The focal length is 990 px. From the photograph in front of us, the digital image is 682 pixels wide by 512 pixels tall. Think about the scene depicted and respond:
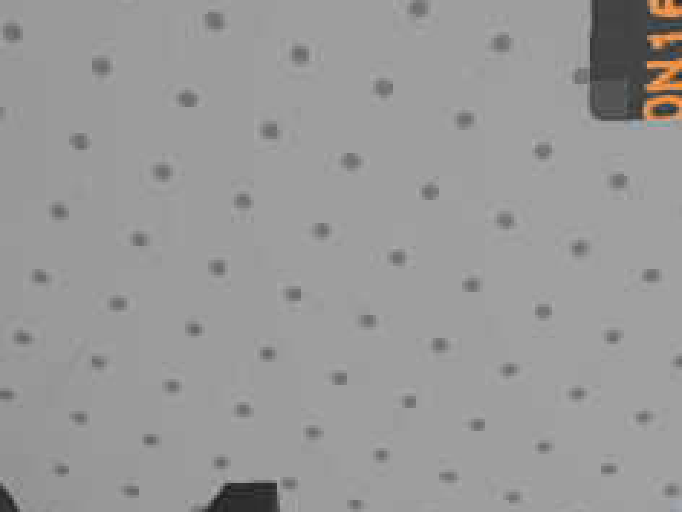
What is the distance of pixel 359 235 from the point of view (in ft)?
0.59

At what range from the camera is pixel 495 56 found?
16.0cm

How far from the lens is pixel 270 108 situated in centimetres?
16.7

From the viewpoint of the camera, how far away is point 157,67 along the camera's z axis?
0.542 feet

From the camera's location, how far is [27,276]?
18.8cm

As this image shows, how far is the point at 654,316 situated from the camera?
0.602 feet

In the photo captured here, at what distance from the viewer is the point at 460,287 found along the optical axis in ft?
0.60

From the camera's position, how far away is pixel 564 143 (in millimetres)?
167
